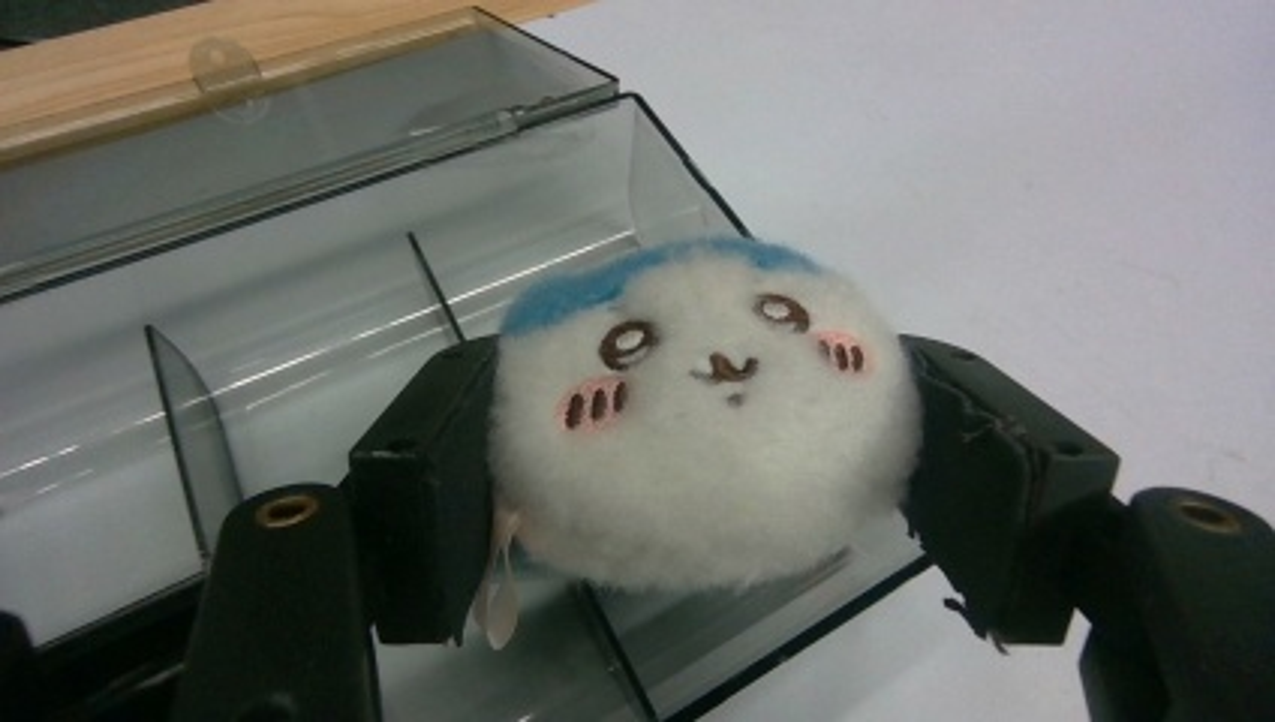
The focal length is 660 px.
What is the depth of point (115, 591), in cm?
13.4
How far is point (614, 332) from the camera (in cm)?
7.8
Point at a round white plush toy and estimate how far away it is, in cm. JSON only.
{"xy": [705, 410], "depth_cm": 7.1}
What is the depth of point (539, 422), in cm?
7.5
